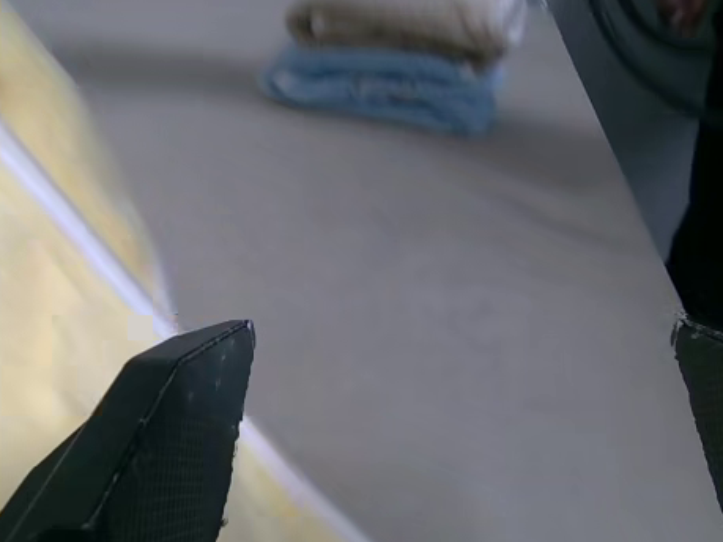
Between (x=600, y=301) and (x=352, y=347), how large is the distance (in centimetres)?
12.2

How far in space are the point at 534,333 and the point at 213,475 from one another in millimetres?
205

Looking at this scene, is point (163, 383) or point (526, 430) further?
point (526, 430)

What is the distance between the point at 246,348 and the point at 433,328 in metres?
0.172

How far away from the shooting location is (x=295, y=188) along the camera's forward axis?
1.178ft

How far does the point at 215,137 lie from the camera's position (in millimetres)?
406

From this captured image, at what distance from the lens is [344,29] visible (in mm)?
435

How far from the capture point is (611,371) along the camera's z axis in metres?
0.251

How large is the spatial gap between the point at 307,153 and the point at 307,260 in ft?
0.380

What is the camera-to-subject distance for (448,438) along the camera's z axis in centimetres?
22.0

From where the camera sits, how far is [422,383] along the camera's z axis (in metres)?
0.241

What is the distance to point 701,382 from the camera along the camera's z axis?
90mm

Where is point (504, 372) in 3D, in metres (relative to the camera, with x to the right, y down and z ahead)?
(0.058, 0.041, 0.248)

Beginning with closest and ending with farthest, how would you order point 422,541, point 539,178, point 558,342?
point 422,541
point 558,342
point 539,178

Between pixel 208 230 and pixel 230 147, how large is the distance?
9.7 cm

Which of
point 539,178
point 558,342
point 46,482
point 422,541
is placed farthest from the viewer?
point 539,178

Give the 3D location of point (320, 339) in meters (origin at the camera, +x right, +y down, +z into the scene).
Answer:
(-0.017, 0.028, 0.258)

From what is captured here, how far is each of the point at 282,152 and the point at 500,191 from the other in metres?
0.137

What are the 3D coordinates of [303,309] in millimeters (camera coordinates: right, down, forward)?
(-25, 17, 273)

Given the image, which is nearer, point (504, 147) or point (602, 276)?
point (602, 276)

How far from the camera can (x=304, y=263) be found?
30.0cm

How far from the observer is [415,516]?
0.637 feet

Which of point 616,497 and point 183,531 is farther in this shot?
point 616,497
